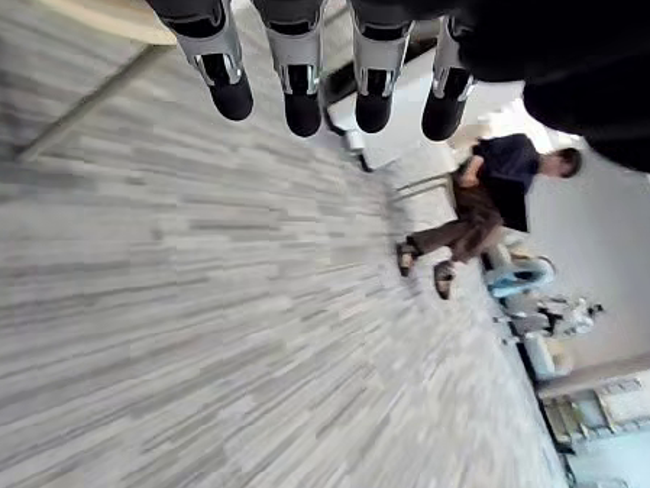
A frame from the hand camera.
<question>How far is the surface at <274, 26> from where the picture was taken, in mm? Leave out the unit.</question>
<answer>130</answer>
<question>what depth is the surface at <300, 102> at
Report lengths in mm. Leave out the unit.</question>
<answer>187</answer>
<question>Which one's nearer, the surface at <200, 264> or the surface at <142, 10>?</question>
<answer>surface at <142, 10></answer>
